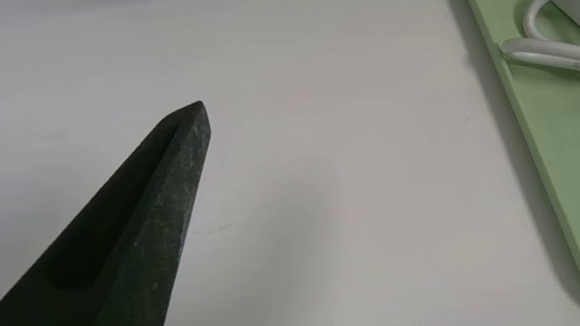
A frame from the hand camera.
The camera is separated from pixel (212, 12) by 0.286 meters.
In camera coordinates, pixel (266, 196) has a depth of 0.248 meters.
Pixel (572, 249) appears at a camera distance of 0.225 meters.
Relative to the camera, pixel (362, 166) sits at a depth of 0.252 meters.
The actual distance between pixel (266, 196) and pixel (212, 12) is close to 0.104 meters.
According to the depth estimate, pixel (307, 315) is 0.229 meters from the camera.
